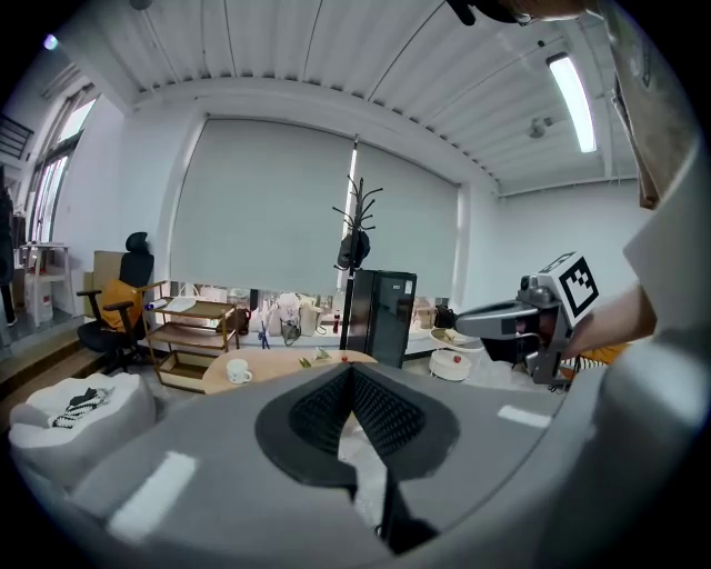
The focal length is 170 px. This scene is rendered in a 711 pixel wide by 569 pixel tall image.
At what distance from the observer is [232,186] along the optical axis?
4.333ft

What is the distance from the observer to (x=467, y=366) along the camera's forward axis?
1.501m

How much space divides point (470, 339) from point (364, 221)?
71.24 inches

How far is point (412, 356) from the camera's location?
6.587 feet

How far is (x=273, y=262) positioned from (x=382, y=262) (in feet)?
3.871

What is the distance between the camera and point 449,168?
1992 mm

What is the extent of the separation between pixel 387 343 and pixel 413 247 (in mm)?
1306

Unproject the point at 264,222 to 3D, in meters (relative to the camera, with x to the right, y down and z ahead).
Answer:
(-0.852, -0.582, 1.478)

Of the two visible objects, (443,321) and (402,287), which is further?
(443,321)

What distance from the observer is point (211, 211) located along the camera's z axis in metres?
1.283

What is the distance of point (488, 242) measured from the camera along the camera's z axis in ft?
7.677

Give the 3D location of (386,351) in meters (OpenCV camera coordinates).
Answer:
(0.281, 0.583, 1.332)

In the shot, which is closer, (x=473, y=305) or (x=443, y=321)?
(x=443, y=321)

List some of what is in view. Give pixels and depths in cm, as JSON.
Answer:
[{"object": "table", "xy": [278, 363], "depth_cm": 91.0}]

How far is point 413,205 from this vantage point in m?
2.002

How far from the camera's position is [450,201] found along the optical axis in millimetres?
2241

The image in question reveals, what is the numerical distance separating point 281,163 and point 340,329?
187.2 centimetres

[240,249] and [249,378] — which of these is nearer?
[249,378]
